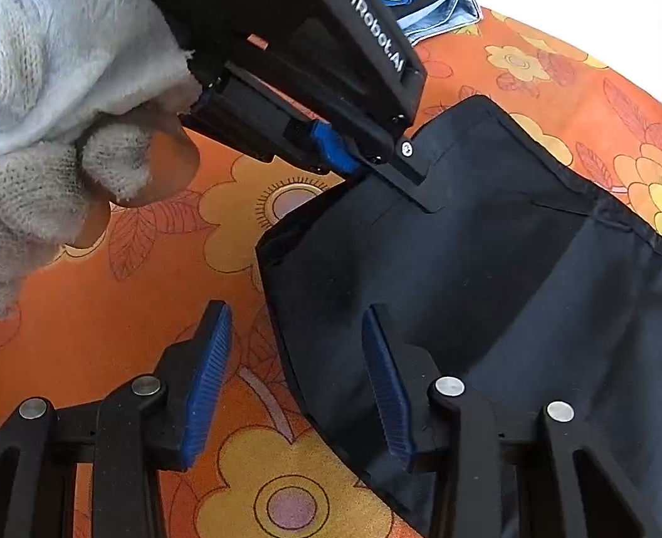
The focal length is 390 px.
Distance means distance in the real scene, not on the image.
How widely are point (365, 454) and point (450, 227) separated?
4.33 inches

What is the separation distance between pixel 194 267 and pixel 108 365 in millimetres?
63

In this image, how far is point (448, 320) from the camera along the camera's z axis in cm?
15.7

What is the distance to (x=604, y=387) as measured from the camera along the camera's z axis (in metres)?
0.137

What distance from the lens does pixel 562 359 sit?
5.73 inches

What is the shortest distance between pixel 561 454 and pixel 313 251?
131mm

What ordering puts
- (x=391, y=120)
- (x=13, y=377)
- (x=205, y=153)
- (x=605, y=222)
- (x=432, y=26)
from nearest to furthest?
(x=391, y=120) → (x=13, y=377) → (x=605, y=222) → (x=205, y=153) → (x=432, y=26)

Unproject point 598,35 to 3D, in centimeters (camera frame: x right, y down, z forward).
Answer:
(30.2, -23.4, 28.8)

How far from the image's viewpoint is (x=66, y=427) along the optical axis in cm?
6.4

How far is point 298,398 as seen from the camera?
145mm

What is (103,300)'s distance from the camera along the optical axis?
0.544ft

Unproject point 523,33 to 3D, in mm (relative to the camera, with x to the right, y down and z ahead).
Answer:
(220, -246, 330)

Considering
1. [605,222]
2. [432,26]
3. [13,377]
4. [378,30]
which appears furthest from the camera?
[432,26]

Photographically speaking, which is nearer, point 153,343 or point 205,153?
point 153,343

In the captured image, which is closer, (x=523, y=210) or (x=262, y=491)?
(x=262, y=491)

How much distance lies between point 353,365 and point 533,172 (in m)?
0.149

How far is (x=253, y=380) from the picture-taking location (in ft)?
0.490

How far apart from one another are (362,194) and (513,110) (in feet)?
0.532

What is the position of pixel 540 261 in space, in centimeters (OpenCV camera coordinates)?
(10.2, -0.1, 16.9)

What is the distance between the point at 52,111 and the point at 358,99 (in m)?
0.080

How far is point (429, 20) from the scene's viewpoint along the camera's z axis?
306mm

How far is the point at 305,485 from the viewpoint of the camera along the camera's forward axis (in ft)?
0.419

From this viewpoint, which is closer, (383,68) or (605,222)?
(383,68)
